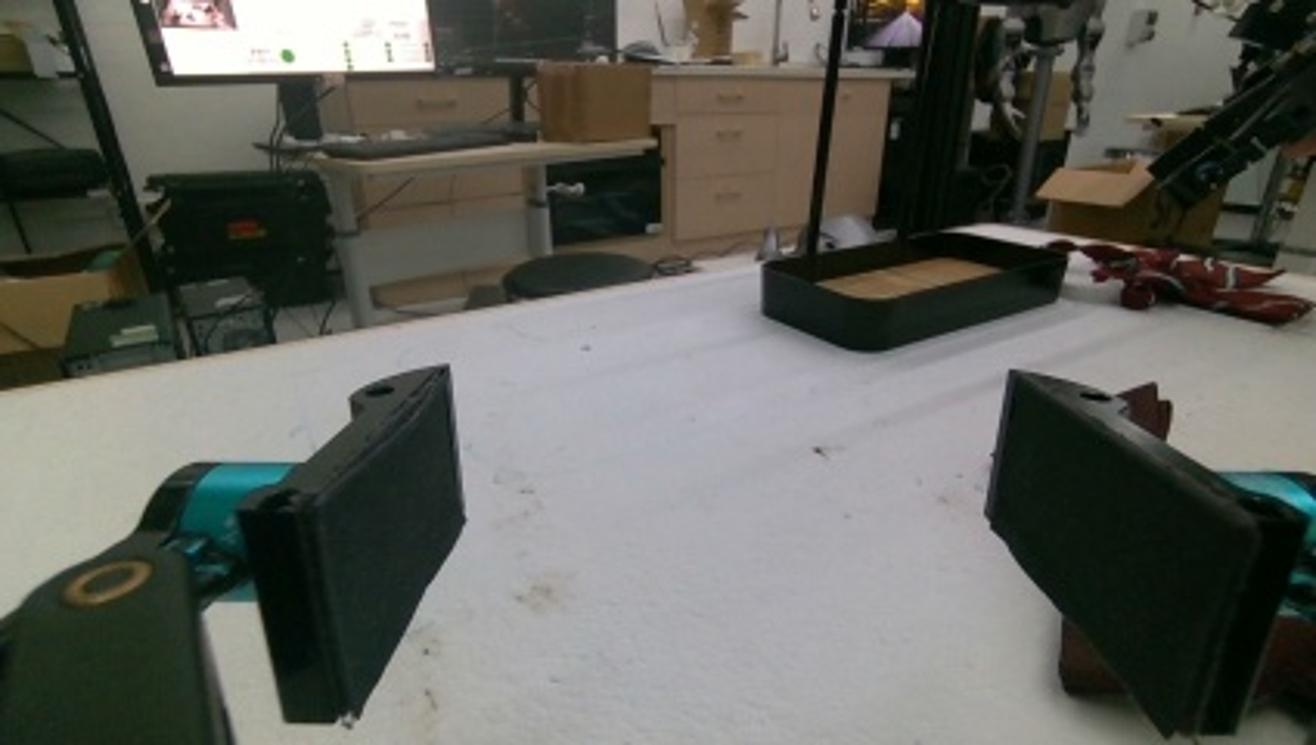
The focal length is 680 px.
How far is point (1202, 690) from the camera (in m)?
0.062
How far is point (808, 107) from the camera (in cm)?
298.0
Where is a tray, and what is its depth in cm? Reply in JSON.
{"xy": [920, 302], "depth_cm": 36.7}
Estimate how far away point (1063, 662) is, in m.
0.160
